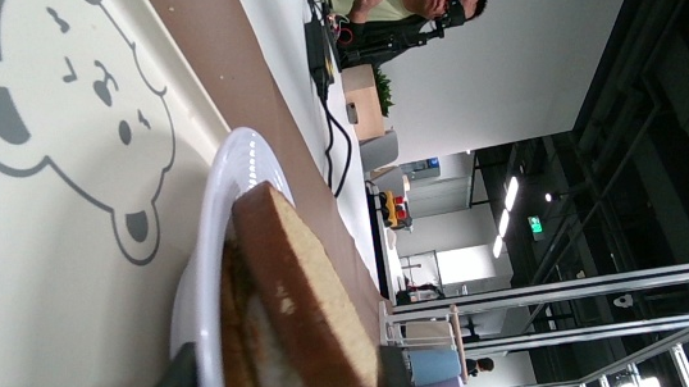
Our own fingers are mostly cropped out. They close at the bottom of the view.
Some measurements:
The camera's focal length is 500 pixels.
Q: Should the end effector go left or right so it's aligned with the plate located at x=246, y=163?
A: Left, that's it.
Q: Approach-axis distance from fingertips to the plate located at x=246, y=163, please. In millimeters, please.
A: Something like 71 millimeters.
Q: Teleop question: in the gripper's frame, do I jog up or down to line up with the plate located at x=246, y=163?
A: You'd move up.
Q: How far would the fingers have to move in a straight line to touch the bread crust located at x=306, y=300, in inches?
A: About 1.1 inches.
